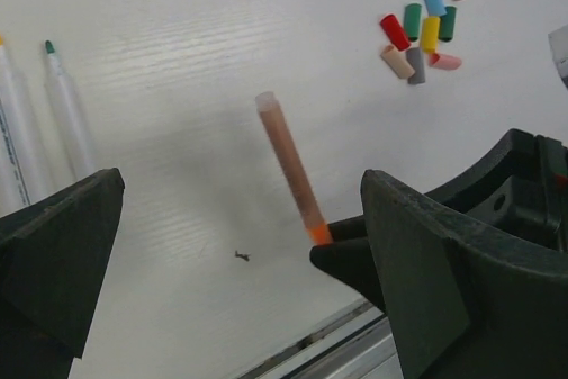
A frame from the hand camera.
What forward advance puts the fingertips level with the white-barrelled pen at [69, 113] (cm)? Tell me briefly. Approx. 7.7 centimetres.
Must the jaws be moved left so they line up with the white-barrelled pen at [69, 113]? Return a boolean. True
